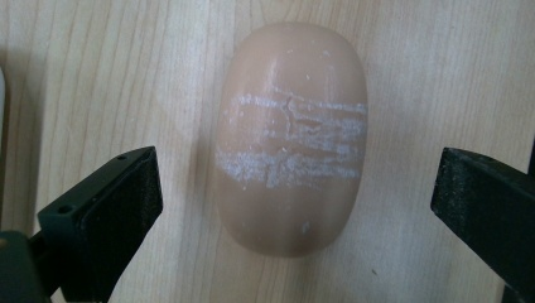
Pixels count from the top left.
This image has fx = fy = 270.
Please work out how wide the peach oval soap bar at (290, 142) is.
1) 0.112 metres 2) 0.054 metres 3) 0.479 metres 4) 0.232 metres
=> 2) 0.054 metres
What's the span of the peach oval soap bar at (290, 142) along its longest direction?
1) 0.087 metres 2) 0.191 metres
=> 1) 0.087 metres
